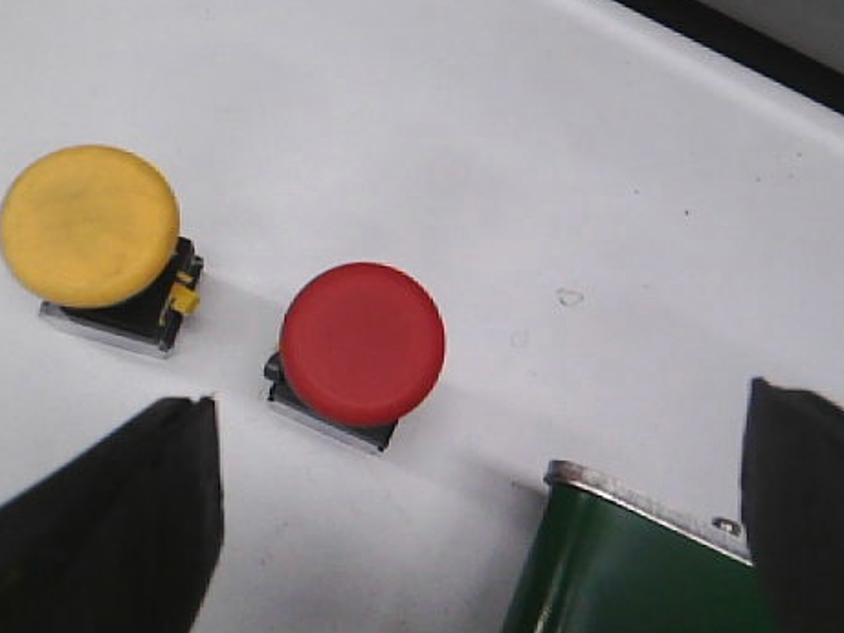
Prompt: Someone meant to say 'the left one' of the yellow button at <88, 221> and the red button at <362, 338>, as the camera sees them, but said 'the right one' by mistake. Which did they intend, the yellow button at <88, 221> or the red button at <362, 338>?
Response: the yellow button

Prompt: Seen from the camera, is the motion right or left when the hand shifts sideways from where the yellow button at <88, 221> is to where the red button at <362, 338> is?
Response: right

